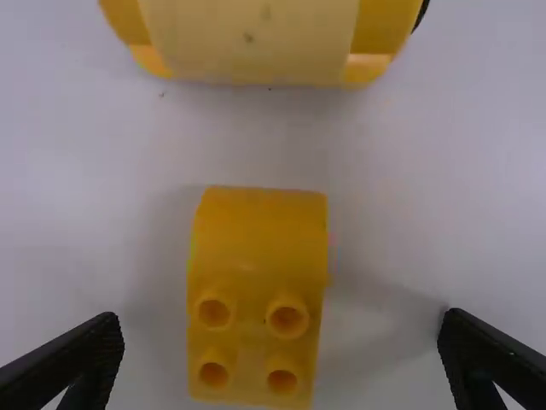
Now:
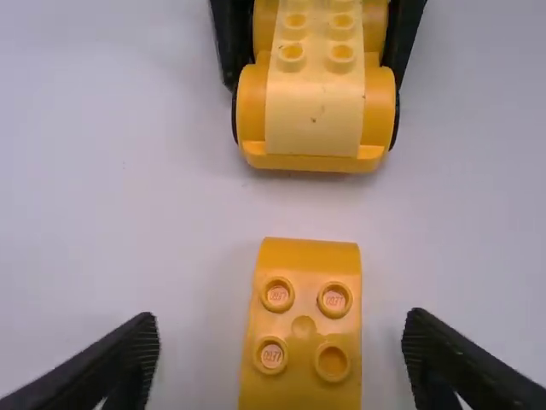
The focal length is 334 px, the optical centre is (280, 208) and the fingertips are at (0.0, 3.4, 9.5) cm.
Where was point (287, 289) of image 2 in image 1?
[227, 304]
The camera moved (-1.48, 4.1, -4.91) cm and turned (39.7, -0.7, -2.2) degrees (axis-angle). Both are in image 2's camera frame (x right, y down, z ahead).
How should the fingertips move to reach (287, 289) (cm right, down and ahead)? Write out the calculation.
Same point in image 1: (227, 304)
Lens distortion: small
Without the rotation = (227, 304) rotated by (-39.7, 0.7, 2.2) degrees = (183, 692)
Shift in y = 692 - 289 = 403 px
Pixels from centre = 692 - 208 = 484 px
Depth = (focal length · move down - pixels from centre · move ahead) / shift = (334 · 4.1 - 484 · (-4.91)) / 403 = (1369.4 - (-2376.44)) / 403 = 3745.84 / 403 = 9.3 cm
Right of the camera = (x - centre x) · depth / focal length = (287 - 280) · 9.3 / 334 = 0.2 cm
Down from the camera = (y - centre y) · depth / focal length = (289 - 208) · 9.3 / 334 = 2.3 cm
From the fingertips = (right, down, depth) - fingertips = (0.2, 2.3, 9.3) - (0.0, 3.4, 9.5) = (0.2, -1.1, -0.2) cm
Between the fingers? maybe
